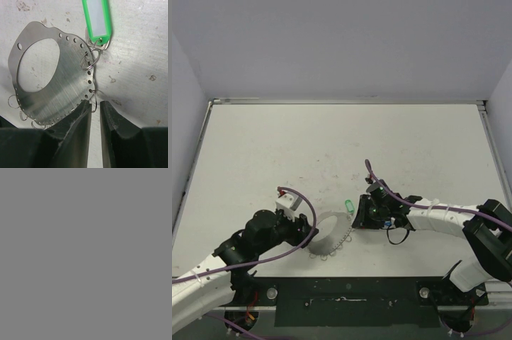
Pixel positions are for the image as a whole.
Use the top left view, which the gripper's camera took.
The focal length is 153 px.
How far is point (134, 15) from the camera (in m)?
0.11
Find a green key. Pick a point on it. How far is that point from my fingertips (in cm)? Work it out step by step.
Where the fingertips would meet: pixel (95, 102), depth ≈ 14.9 cm
Green key: pixel (96, 18), depth ≈ 12.6 cm
Forward = object depth − fingertip depth = 12.6 − 14.9 = -2.3 cm
Right of the fingertips ≈ 0.1 cm
Down from the fingertips ≈ -7.3 cm
Total distance = √(forward² + right² + down²) = √((-2.3)² + 0.1² + (-7.3)²) = 7.7 cm
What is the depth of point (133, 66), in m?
0.13
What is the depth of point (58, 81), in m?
0.18
